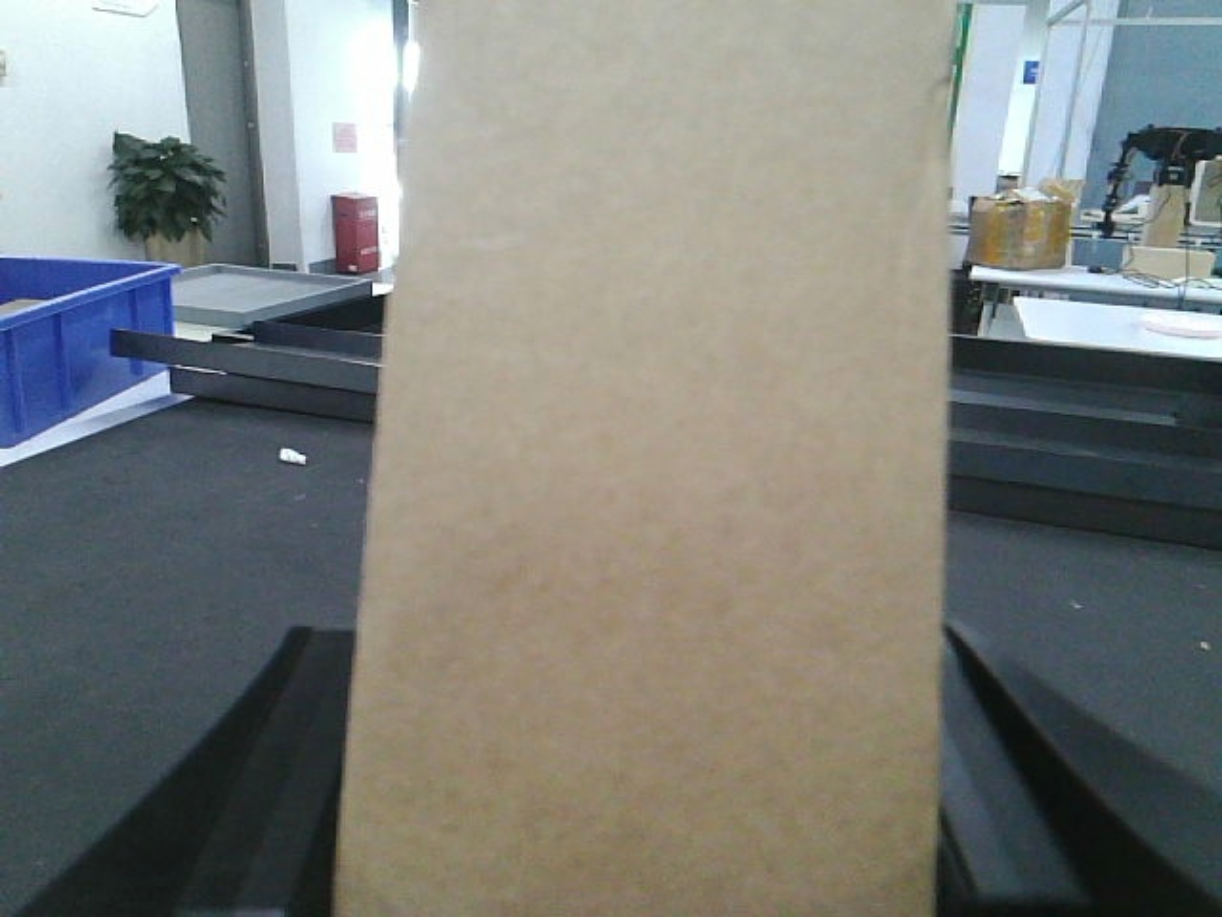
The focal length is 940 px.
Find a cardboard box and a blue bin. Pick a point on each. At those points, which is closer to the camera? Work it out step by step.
Cardboard box: at (659, 480), depth: about 8.5 cm
Blue bin: at (77, 335), depth: about 112.9 cm
Comparison: 8.5 < 112.9
Answer: cardboard box
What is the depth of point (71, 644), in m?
0.710
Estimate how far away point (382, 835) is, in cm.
8.5
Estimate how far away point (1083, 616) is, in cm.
78.0
